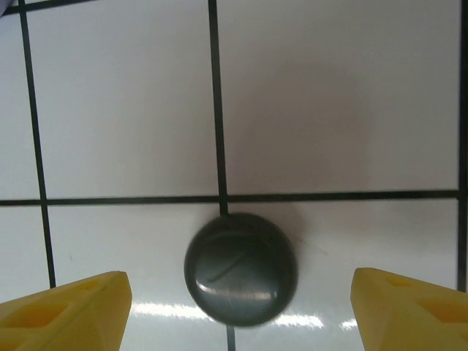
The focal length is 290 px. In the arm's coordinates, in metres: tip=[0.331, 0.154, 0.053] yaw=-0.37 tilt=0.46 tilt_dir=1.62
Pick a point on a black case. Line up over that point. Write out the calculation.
Black case: pixel (240, 270)
Where the gripper would land: (252, 258)
Gap right in the picture ≈ -0.005 m
Gap up in the picture ≈ -0.005 m
Picture right, in the arm's axes = (cos(yaw), sin(yaw)) = (cos(-0.37), sin(-0.37)) = (0.932, -0.362)
Picture up, in the arm's axes = (-sin(yaw), cos(yaw)) = (0.362, 0.932)
Move = gap right × picture right + gap up × picture up = -0.005 × (0.932, -0.362) + (-0.005) × (0.362, 0.932) = (-0.006, -0.003) m
Goal = tip + move = (0.331, 0.154) + (-0.006, -0.003) = (0.325, 0.151) m
Distance to move = √((-0.006)² + (-0.003)²) = 0.007 m
Lined up already (within 0.02 m)? 0.007 < 0.02, so yes
